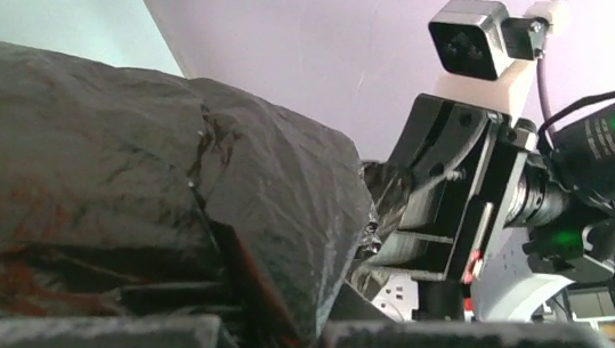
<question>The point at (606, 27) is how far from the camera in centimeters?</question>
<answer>62.2</answer>
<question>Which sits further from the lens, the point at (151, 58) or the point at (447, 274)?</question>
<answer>point at (151, 58)</answer>
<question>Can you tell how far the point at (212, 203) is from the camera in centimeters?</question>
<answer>8.9</answer>
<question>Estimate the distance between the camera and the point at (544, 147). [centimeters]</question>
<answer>32.9</answer>
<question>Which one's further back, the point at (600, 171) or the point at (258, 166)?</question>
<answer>point at (600, 171)</answer>
